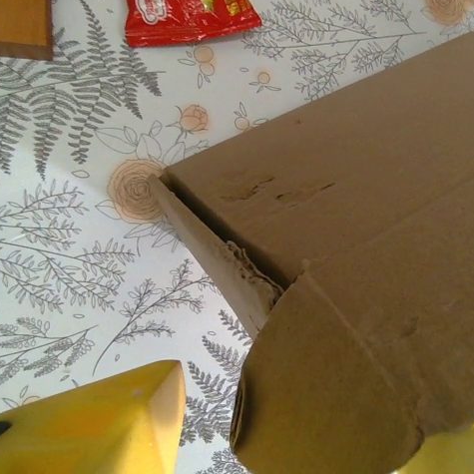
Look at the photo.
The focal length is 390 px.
To find the wooden board @ <1, 25> in a copy of this photo rotated 180 degrees, should you look on the right or left?
Options: right | left
=> right
Sideways bump of the red snack packet @ <159, 19> with the gripper: trailing edge is left or right, camera view?
Options: left | right
=> right
To centre the wooden board @ <1, 25> in view, should the wrist camera pan left or right?
Options: right | left
=> left
